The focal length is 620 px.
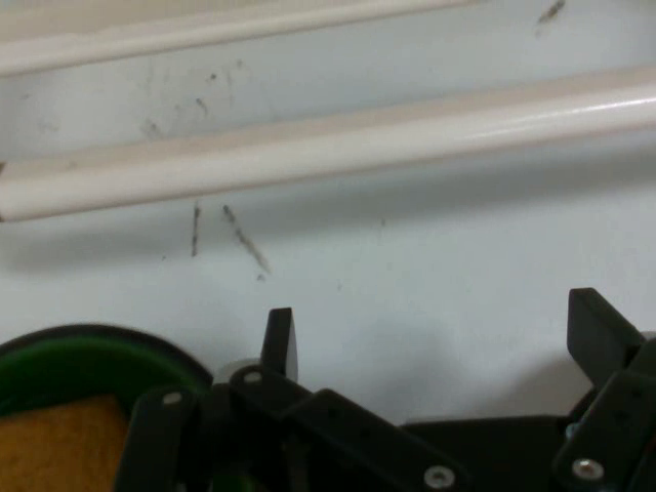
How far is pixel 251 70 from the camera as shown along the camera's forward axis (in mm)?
302

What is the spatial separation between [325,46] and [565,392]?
19.0cm

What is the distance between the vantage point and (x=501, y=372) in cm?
24.9

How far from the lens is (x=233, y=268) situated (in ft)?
0.880

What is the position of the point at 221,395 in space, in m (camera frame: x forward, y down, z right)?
(0.136, 0.033, -0.023)

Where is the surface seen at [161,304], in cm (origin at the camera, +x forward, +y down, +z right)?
(26.6, 2.6, -7.1)

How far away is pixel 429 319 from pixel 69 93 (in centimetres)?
20.5

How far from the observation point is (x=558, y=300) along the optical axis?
0.254 m

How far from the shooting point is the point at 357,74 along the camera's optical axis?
0.297 metres

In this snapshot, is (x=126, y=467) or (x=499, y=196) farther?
(x=499, y=196)

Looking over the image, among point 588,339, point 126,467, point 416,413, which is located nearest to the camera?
point 126,467

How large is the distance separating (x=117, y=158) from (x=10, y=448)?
0.382ft

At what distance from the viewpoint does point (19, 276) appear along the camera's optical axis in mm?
273

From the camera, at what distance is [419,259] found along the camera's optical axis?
0.263m

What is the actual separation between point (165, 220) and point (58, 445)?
0.330 feet

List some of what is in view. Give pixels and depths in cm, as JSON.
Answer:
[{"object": "bread", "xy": [56, 443], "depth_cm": 22.3}, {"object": "green bowl", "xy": [77, 360], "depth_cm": 21.8}]

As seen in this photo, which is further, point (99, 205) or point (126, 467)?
point (99, 205)

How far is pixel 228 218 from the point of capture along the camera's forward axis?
10.78 inches
